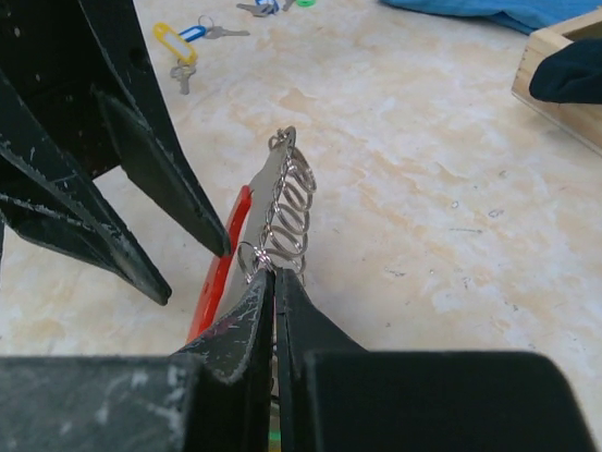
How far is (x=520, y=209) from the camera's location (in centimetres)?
27.4

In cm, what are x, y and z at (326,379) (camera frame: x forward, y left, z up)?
(3.5, -0.2, -1.3)

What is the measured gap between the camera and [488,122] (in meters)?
0.333

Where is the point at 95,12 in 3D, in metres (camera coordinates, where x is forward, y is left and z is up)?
(0.141, 0.070, 0.073)

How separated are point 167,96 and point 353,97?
0.559 feet

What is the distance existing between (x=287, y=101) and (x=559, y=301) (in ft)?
0.827

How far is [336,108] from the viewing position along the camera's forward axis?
357 mm

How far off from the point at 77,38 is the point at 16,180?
2.34 inches

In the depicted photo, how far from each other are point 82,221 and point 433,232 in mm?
198

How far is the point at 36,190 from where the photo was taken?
6.36 inches

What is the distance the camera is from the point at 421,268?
25.1 centimetres

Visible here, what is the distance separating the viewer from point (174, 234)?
280 mm

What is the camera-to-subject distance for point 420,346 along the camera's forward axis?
0.220m

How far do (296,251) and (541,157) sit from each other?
225 mm

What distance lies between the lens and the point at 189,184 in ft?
0.536

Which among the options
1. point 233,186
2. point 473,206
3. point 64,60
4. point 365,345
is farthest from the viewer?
point 233,186

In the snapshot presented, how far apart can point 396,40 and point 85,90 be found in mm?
340

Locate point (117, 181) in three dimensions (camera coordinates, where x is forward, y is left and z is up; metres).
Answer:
(0.318, 0.140, 0.034)

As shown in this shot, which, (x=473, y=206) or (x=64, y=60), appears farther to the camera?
(x=473, y=206)

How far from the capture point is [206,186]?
308 millimetres

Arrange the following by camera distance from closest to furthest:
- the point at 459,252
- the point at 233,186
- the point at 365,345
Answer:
the point at 365,345 → the point at 459,252 → the point at 233,186

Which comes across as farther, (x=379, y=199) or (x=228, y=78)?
(x=228, y=78)

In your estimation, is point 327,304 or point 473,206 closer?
point 327,304
